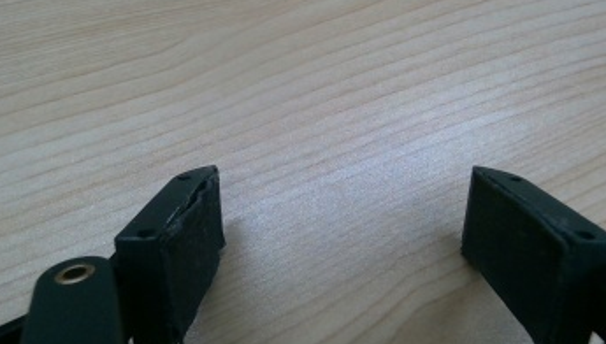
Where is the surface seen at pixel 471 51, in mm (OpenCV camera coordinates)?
(63, -45, 141)

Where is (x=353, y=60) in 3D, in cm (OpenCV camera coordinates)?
(1.9, -4.1, 13.9)

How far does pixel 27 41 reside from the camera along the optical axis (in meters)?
0.14

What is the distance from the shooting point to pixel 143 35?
145 mm

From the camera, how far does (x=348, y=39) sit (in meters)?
0.14

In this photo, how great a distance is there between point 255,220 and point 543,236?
0.233ft

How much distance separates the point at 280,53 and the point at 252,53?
1.0 centimetres

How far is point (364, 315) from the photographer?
9.7cm

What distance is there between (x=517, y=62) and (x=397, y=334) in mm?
108

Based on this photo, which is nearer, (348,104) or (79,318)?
(79,318)

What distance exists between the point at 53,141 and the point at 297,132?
3.08 inches

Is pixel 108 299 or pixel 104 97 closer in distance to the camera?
pixel 108 299

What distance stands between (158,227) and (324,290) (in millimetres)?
49

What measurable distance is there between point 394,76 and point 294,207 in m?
0.06

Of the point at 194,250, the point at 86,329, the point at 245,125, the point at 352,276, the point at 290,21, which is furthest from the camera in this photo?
the point at 290,21

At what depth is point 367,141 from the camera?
0.12 meters

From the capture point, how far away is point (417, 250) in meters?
0.10

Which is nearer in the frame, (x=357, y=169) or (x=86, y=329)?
(x=86, y=329)

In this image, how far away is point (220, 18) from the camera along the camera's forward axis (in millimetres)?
150

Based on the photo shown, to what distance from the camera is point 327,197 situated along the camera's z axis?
11.2cm

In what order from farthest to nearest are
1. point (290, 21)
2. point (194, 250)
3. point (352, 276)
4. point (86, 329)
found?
point (290, 21) > point (352, 276) > point (194, 250) > point (86, 329)

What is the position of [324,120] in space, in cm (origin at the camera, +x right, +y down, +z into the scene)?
(0.7, -1.7, 12.6)

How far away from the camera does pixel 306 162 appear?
11.8cm
